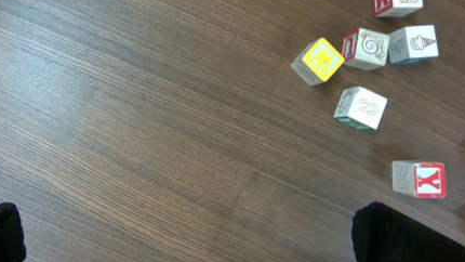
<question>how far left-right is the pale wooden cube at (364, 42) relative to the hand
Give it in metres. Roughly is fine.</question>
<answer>right 0.16</answer>
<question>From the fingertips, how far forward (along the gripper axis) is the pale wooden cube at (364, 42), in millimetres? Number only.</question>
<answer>238</answer>
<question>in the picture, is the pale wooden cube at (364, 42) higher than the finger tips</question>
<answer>yes</answer>
